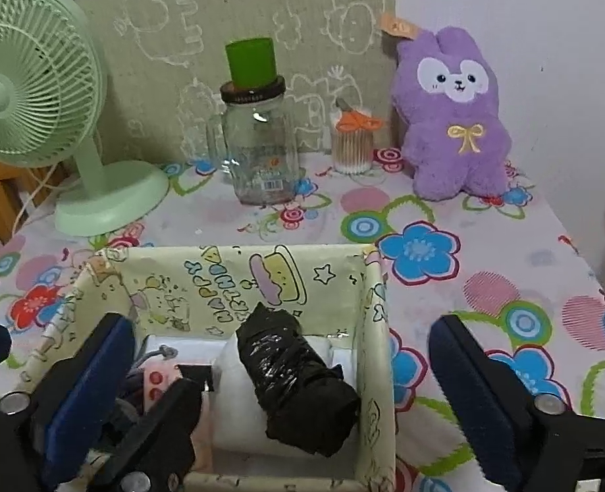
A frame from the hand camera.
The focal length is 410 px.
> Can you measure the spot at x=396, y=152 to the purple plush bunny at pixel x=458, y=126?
Approx. 14.0 centimetres
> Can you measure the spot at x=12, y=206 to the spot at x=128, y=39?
Approx. 41.3 centimetres
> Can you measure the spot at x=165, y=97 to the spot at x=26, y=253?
Approx. 29.7 centimetres
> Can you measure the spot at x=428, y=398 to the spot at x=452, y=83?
Approx. 34.1 centimetres
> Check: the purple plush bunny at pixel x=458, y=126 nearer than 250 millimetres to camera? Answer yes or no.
No
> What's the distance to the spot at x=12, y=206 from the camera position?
Approx. 63.4 centimetres
